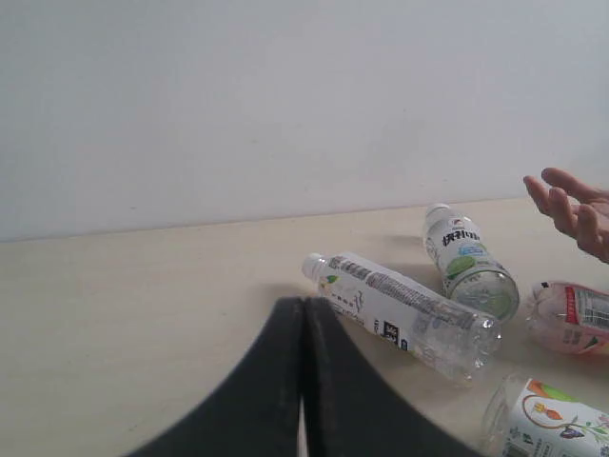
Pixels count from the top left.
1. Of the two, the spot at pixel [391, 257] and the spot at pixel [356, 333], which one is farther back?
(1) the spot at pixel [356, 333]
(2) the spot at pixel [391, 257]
2
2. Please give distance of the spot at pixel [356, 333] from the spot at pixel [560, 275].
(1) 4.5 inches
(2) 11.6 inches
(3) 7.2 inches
2
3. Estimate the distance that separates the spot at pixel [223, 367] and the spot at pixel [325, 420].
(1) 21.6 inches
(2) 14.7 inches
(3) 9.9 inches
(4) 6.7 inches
2
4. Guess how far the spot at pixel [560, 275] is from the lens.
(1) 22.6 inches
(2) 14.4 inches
1
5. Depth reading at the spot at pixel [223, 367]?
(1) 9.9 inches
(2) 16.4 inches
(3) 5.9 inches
2
